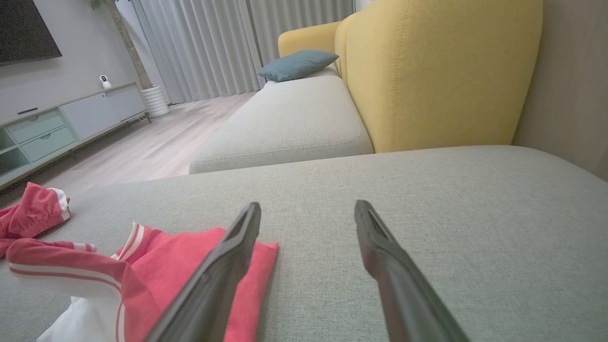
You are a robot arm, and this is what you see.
Pixel (185,185) is at a depth of 47 cm.
Pixel (504,267) is at a depth of 22 cm.
Pixel (293,105) is at a depth of 93 cm.
Pixel (267,264) is at a depth of 24 cm.
Pixel (114,109) is at a depth of 243 cm.
